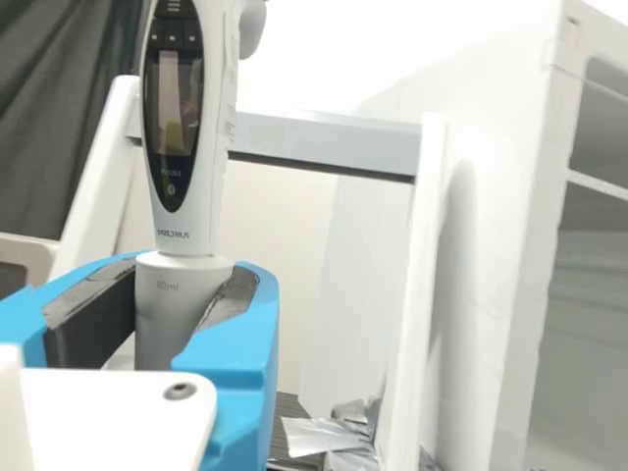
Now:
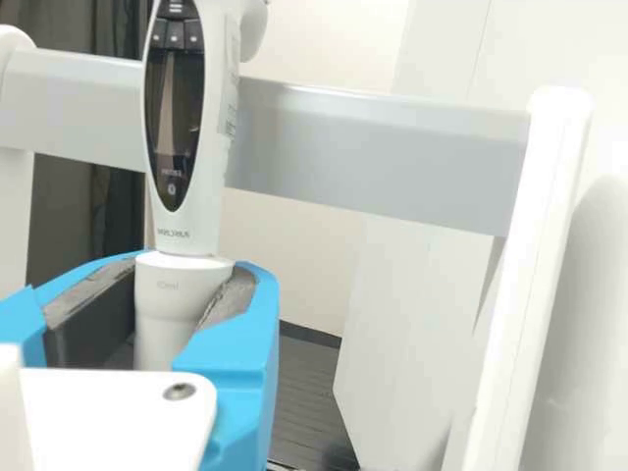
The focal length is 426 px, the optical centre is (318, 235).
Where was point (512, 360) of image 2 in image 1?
[424, 229]
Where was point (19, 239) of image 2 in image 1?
[120, 199]
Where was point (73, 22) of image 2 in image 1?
[65, 127]
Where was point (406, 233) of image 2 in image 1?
[357, 241]
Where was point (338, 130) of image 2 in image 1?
[331, 127]
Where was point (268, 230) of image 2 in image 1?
hidden
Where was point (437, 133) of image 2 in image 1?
[380, 129]
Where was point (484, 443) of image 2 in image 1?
[414, 271]
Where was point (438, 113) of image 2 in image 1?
[380, 121]
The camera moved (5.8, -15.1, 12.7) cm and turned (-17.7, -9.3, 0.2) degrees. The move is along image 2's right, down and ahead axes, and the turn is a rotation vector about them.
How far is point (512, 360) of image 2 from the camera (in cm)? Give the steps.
In image 1: (424, 229)
Lens distortion: small
Corrected for the turn = (424, 229) rotated by (17.7, 9.3, -0.2) degrees = (510, 87)
Parallax in y = 87 - 360 = -273 px
Pixels from centre = 87 - 235 = -148 px
Depth = (focal length * move down - pixels from centre * move ahead) / parallax = (426 * (-15.1) - (-148) * 12.7) / (-273) = (-6432.6 - (-1879.6)) / (-273) = -4553 / (-273) = 16.7 cm
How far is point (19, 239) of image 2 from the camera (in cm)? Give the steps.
In image 1: (120, 199)
Lens distortion: small
Corrected for the turn = (120, 199) rotated by (17.7, 9.3, -0.2) degrees = (188, 65)
Parallax in y = 65 - 239 = -174 px
Pixels from centre = 65 - 235 = -170 px
Depth = (focal length * move down - pixels from centre * move ahead) / parallax = (426 * (-15.1) - (-170) * 12.7) / (-174) = (-6432.6 - (-2159)) / (-174) = -4273.6 / (-174) = 24.6 cm
